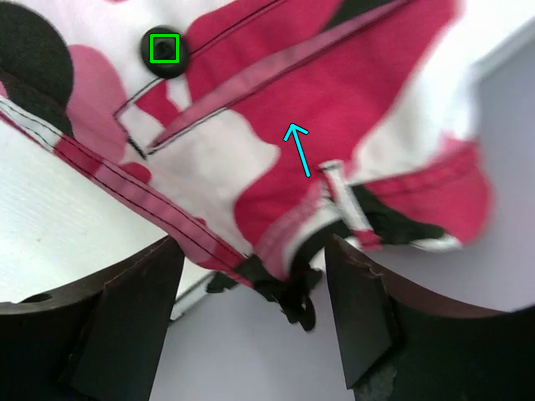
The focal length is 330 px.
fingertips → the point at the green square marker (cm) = 9
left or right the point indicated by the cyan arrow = right
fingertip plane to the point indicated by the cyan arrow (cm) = 4
